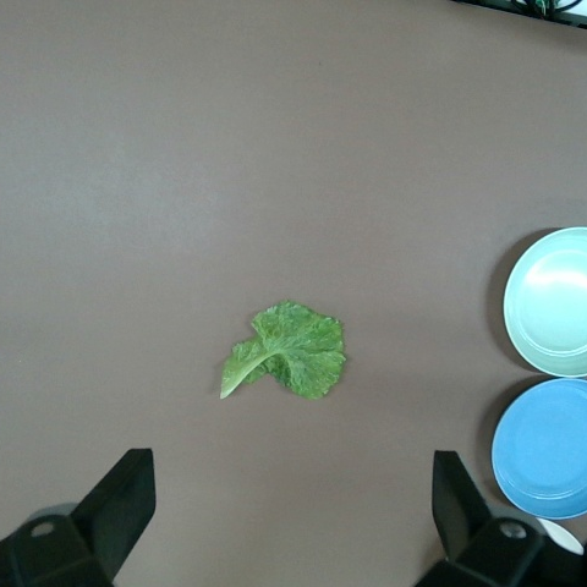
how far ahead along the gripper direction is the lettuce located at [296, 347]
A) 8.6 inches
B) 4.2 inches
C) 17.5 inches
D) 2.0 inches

C)

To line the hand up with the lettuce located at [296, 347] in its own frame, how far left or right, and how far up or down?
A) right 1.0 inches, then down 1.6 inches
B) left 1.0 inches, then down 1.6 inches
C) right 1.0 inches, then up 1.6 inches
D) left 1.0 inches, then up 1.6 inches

B)

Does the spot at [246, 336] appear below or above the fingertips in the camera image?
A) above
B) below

A)

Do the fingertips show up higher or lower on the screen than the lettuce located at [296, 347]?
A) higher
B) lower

B)

